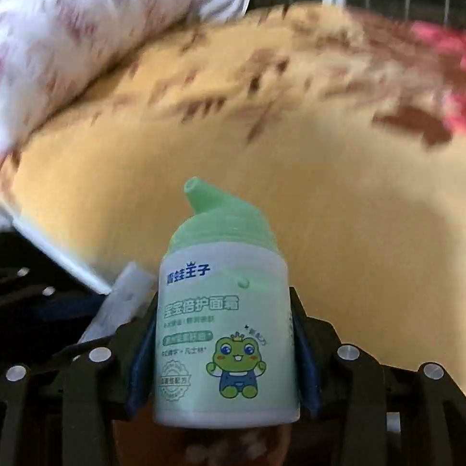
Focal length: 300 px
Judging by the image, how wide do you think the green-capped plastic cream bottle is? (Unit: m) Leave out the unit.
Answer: 0.043
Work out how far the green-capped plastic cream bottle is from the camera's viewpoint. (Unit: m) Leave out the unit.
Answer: 0.077
